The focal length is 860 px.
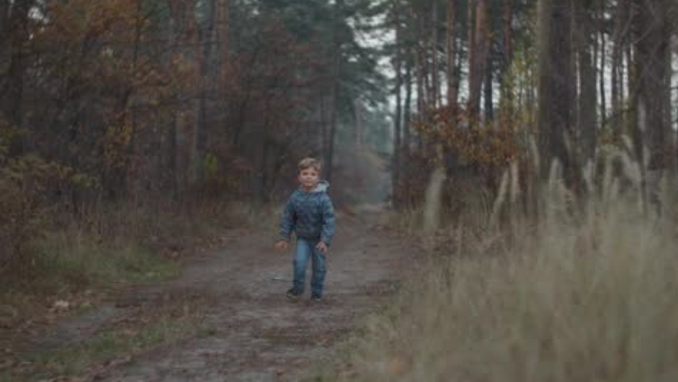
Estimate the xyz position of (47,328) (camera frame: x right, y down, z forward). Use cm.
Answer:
(-297, 140, 861)

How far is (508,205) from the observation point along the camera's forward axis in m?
12.6

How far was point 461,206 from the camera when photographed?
1876cm

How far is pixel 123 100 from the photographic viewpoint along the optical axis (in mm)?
17872

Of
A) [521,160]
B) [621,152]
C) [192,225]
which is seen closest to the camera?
[621,152]

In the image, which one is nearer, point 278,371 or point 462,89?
point 278,371

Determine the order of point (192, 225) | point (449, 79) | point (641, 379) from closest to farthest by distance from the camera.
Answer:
point (641, 379) → point (192, 225) → point (449, 79)

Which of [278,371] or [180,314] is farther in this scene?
[180,314]

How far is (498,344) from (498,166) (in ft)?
52.6

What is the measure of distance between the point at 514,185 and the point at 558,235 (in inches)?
17.6

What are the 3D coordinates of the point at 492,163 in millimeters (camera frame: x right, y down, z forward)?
(3556, -627, 19964)

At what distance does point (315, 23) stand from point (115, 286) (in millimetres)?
41640

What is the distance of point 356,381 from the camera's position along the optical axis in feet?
16.0

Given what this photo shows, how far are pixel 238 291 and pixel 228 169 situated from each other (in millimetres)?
17679

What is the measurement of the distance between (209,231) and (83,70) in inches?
205

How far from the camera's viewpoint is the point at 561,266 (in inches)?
195

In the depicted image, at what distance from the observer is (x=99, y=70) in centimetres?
1720

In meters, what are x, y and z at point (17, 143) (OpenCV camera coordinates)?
(-6.08, -0.89, 16.02)

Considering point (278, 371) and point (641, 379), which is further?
point (278, 371)

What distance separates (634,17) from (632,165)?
1166cm

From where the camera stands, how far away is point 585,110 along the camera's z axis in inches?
676

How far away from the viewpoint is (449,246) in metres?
14.6

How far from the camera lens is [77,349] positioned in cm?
742
